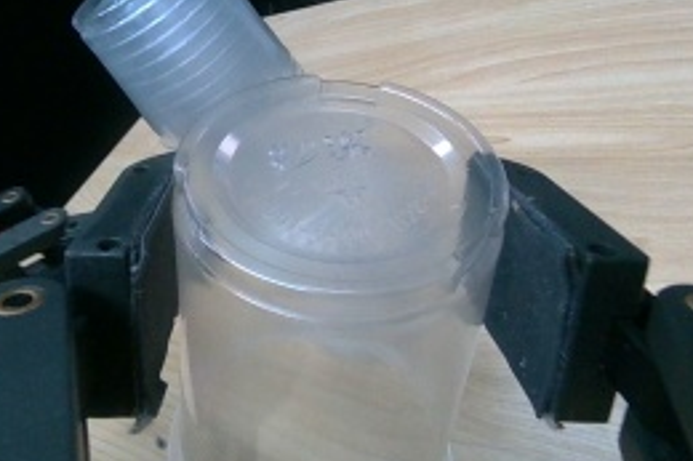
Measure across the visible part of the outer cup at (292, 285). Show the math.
Actual size ≈ 4.5 cm
Edge pixels: (178, 284), (488, 287)
Apparent size = √((488 − 178)² + (287 − 284)²) = 310 px
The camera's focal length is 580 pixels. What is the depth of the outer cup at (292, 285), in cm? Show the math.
Depth = focal length × actual size ÷ apparent size = 580 × 4.5 ÷ 310 = 8.4 cm
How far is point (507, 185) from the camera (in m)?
0.086
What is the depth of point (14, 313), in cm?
6.5
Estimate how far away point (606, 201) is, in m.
0.249
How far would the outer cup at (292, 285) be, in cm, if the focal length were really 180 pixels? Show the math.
Depth = focal length × actual size ÷ apparent size = 180 × 4.5 ÷ 310 = 2.6 cm
